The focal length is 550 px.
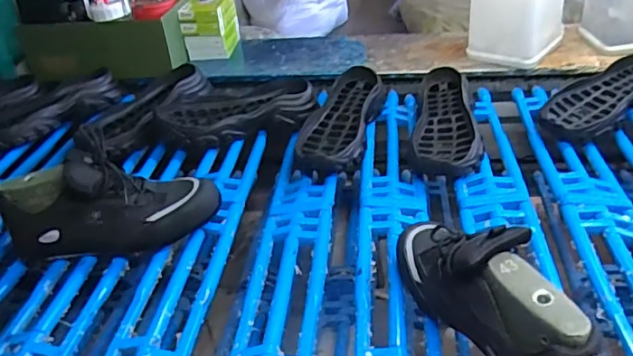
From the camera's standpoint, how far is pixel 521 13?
1049 millimetres

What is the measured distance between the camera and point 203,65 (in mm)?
1265

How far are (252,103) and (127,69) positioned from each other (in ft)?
1.301

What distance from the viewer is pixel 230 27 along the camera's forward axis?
1.285m

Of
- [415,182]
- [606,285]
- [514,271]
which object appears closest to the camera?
[514,271]

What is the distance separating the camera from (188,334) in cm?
63.2

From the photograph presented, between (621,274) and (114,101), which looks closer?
(621,274)

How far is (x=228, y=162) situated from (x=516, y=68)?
0.628 metres

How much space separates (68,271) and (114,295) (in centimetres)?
18.4

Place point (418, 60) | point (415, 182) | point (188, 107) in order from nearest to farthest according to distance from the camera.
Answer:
point (415, 182), point (188, 107), point (418, 60)

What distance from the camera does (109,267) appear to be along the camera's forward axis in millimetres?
743

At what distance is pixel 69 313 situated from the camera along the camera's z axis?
701 millimetres

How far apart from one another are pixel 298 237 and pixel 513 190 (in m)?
0.320

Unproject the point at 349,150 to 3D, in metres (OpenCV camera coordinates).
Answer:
(0.054, -0.045, 0.894)

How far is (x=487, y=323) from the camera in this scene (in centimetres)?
51.4

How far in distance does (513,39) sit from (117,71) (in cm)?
87.2

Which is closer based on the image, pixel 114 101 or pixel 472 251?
pixel 472 251

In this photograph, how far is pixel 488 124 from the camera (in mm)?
997

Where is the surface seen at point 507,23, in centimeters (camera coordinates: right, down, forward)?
(37.8, -30.5, 107.8)

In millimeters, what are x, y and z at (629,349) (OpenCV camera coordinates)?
(328, 179, 570)

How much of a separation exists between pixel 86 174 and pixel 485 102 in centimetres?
72.9

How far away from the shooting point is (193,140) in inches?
38.12

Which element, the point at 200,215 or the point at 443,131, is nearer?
the point at 200,215
